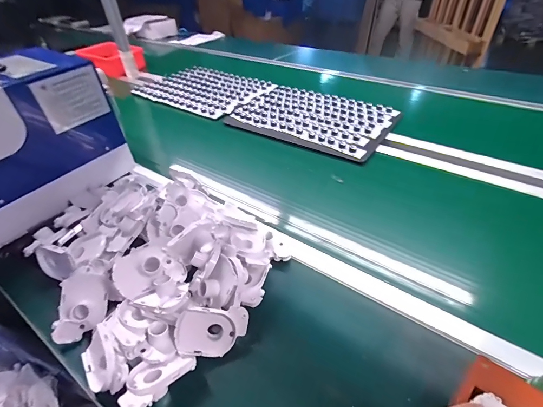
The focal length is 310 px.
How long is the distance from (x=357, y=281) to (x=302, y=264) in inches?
3.90

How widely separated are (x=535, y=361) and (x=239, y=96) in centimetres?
103.9

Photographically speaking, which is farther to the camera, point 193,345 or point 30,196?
point 30,196

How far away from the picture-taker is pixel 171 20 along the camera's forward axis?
5.810 ft

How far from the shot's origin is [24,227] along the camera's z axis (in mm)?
626

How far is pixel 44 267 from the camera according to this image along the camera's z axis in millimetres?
534

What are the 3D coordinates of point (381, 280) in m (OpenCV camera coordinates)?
(0.194, 0.136, 0.537)

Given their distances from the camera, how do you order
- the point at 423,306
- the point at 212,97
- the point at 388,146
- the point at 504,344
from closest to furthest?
1. the point at 504,344
2. the point at 423,306
3. the point at 388,146
4. the point at 212,97

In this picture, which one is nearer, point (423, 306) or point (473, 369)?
point (473, 369)

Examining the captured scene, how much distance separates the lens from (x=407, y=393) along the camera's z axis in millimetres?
399

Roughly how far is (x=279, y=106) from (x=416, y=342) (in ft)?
2.64

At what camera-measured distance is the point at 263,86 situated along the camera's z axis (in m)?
1.17

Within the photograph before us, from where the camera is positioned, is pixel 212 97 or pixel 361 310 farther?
pixel 212 97

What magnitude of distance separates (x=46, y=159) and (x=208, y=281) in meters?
0.50

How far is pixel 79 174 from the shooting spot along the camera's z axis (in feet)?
2.19

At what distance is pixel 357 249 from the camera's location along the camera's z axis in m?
0.59

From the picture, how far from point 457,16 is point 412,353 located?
2.35 m

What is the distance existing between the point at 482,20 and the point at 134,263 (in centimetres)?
230.3

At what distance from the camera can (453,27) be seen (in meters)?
2.01

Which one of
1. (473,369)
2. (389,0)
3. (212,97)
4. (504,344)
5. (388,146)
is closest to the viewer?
(473,369)

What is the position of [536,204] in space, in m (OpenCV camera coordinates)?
(0.525, 0.003, 0.605)

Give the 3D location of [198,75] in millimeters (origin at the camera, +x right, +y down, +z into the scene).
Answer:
(-301, -531, 1267)

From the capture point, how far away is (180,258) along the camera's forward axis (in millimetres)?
501
